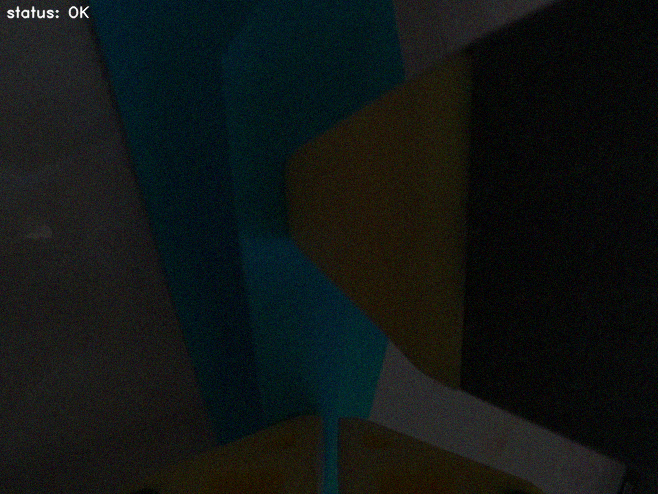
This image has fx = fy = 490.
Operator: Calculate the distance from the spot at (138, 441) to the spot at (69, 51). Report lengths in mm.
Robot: 67 mm
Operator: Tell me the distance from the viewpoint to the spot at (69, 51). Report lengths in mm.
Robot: 78 mm
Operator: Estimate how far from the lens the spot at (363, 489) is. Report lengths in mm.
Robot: 63 mm
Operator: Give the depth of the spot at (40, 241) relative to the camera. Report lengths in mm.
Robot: 75 mm
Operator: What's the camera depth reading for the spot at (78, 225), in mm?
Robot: 79 mm
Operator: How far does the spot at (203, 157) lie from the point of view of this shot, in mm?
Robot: 90 mm
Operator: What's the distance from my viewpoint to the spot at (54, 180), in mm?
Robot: 76 mm
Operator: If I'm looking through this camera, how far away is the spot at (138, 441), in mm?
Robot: 86 mm
